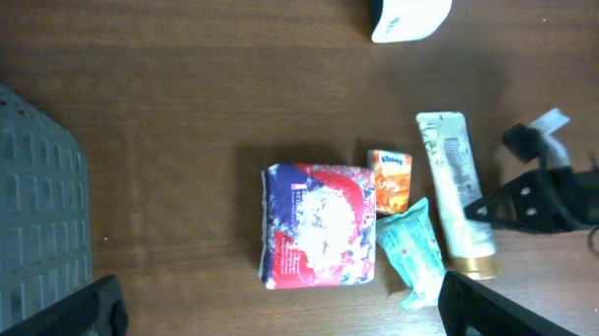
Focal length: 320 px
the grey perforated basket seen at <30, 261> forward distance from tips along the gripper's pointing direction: 4 inches
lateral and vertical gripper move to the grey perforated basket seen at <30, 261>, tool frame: 7 inches to the left, then 3 inches down
